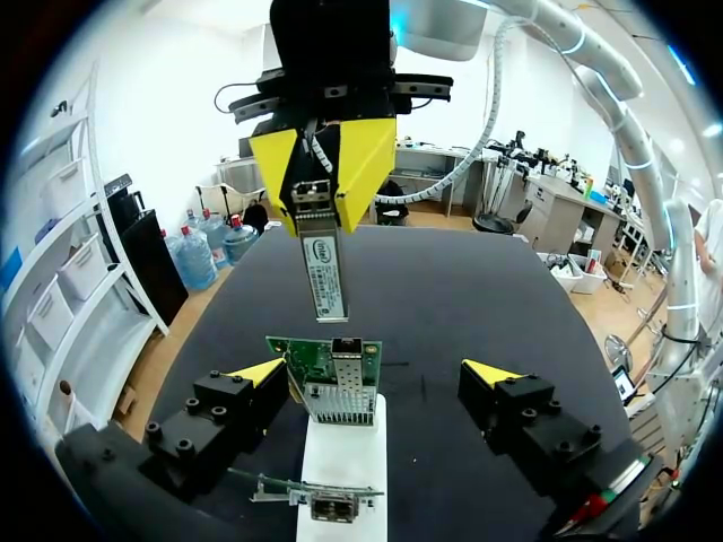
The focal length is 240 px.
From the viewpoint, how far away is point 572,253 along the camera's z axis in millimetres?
1615

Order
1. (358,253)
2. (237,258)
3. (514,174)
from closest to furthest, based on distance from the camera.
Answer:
1. (358,253)
2. (237,258)
3. (514,174)

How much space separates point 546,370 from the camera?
249mm

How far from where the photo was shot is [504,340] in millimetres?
299

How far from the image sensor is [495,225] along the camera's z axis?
1496 mm

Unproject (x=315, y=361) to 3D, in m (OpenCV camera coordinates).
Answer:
(-0.034, 0.052, 0.134)

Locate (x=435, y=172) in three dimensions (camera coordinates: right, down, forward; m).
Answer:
(0.735, -1.220, 2.536)

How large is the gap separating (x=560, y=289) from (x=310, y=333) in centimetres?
49.4

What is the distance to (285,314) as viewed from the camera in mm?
335

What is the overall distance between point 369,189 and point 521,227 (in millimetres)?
2123

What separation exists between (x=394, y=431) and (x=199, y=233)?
1781 mm

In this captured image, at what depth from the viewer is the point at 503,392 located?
66 mm

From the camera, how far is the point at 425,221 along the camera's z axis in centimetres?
246.7

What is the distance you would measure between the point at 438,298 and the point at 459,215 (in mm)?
2621

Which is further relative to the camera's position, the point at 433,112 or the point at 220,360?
the point at 433,112

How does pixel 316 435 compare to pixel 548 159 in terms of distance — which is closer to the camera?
pixel 316 435

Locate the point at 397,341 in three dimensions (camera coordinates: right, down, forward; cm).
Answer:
(3.2, 8.6, 30.4)

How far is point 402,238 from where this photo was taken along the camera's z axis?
526 millimetres

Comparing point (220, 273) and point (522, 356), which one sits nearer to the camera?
point (522, 356)

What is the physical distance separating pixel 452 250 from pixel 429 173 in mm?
2351

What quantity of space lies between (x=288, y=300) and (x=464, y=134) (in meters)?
2.87

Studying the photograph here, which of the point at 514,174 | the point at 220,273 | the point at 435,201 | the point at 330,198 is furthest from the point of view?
the point at 435,201

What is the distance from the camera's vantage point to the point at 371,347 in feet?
0.42
